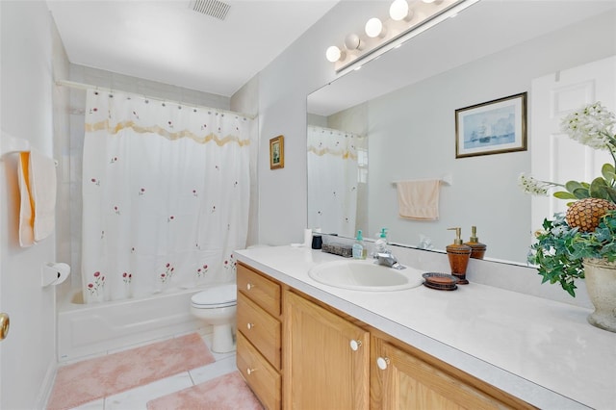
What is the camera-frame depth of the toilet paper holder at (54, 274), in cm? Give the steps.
Edges: (41, 274), (70, 274)
Physical size across the view ≈ 16.8 cm
Size in the image = 70 - 41 = 29 px
Focal length ≈ 290 px
Depth = focal length * physical size / size in the image = 290 * 16.8 / 29 = 168.0 cm
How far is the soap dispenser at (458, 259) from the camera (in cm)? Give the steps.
Edges: (460, 227), (456, 277)
Physical size across the view ≈ 19.1 cm
Size in the image = sqrt((460 - 456)^2 + (277 - 227)^2) = 50 px
Depth = focal length * physical size / size in the image = 290 * 19.1 / 50 = 110.8 cm
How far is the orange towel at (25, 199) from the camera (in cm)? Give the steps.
Edges: (25, 151), (27, 247)
Physical size across the view ≈ 38.0 cm
Size in the image = sqrt((27 - 25)^2 + (247 - 151)^2) = 96 px
Depth = focal length * physical size / size in the image = 290 * 38.0 / 96 = 114.8 cm
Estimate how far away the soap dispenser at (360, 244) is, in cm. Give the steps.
Edges: (359, 229), (359, 258)
Physical size across the view ≈ 15.6 cm
Size in the image = 258 - 229 = 29 px
Depth = focal length * physical size / size in the image = 290 * 15.6 / 29 = 156.0 cm
